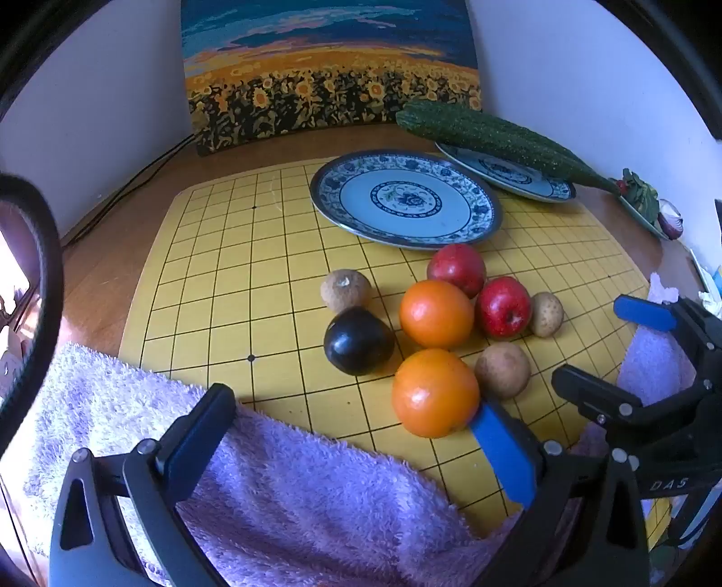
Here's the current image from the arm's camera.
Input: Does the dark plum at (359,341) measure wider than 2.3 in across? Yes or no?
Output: No
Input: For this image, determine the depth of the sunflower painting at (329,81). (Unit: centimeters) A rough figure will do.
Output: About 30 cm
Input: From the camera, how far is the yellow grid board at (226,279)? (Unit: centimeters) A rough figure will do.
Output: About 16 cm
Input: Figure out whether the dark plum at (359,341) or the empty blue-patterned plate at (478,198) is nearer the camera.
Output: The dark plum
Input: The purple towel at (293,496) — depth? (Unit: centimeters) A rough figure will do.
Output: About 8 cm
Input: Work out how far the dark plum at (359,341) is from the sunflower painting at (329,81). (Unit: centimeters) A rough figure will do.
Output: About 39 cm
